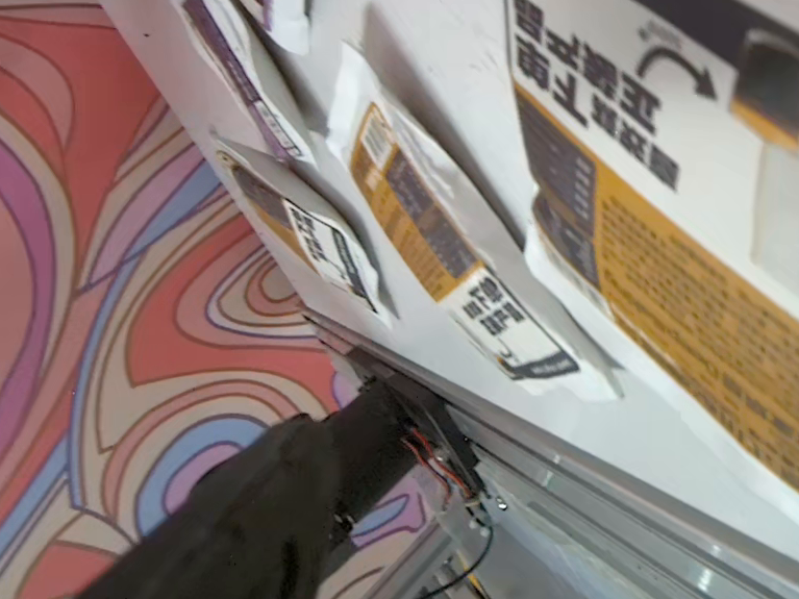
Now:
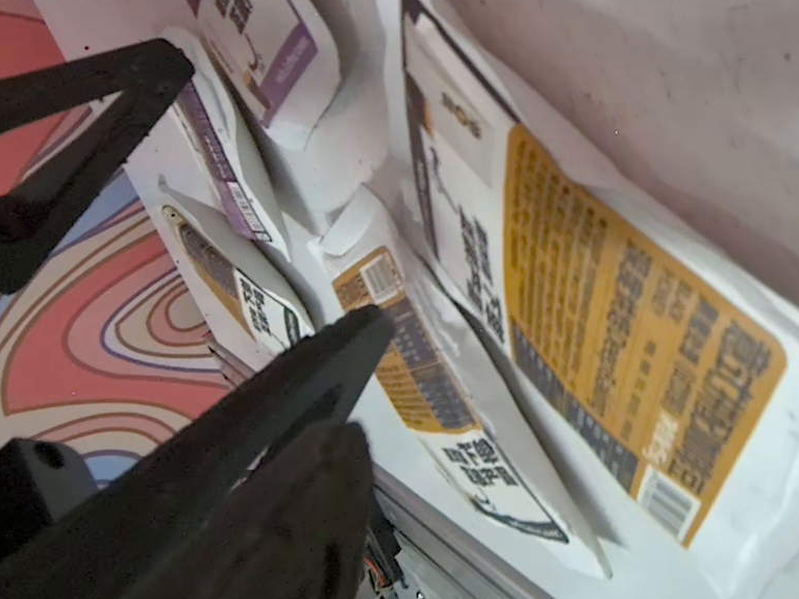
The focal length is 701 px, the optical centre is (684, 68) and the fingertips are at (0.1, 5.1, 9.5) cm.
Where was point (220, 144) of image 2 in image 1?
[240, 63]
